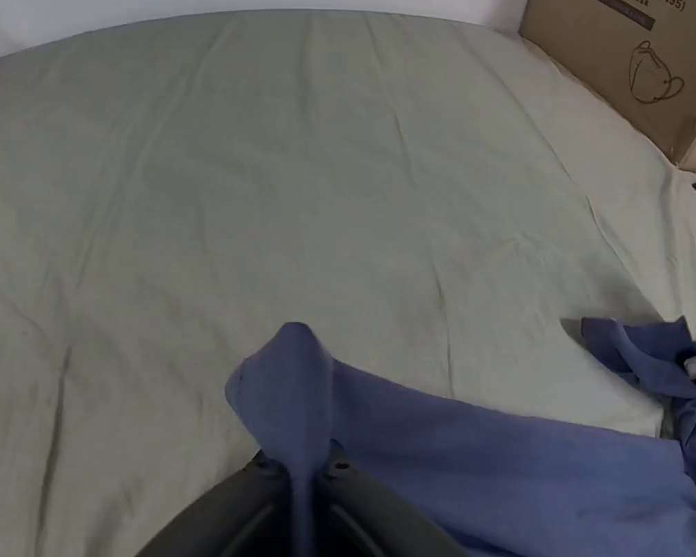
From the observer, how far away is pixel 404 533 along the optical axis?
68 mm

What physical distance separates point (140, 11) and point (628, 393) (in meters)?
1.00

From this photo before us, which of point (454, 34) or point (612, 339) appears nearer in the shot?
point (612, 339)

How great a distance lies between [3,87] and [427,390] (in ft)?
2.54

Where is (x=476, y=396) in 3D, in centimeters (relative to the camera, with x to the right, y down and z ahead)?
(8.7, 7.8, 24.7)

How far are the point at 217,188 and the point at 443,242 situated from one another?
20.2 cm

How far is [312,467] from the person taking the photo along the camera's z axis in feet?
0.31

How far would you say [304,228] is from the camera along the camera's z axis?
31.3 centimetres

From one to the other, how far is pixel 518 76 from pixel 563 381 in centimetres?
60.8

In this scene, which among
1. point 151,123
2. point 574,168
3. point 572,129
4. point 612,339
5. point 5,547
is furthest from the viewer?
point 572,129

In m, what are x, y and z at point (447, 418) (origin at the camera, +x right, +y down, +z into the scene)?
(0.058, 0.080, 0.213)

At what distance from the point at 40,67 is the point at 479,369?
804 millimetres

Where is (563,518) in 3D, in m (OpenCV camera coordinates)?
(0.134, 0.144, 0.187)

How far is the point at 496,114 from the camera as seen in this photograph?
0.50m

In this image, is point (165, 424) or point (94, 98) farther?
point (94, 98)

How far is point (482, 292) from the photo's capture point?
11.85 inches

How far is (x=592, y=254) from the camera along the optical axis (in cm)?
35.4

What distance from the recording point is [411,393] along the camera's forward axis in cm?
22.6

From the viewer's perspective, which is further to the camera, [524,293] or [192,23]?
[192,23]

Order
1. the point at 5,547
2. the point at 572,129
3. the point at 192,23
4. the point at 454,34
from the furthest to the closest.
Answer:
the point at 454,34
the point at 192,23
the point at 572,129
the point at 5,547

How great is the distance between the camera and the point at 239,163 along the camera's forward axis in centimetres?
35.3

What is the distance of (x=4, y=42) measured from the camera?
530 mm

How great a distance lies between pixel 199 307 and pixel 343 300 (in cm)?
10.1
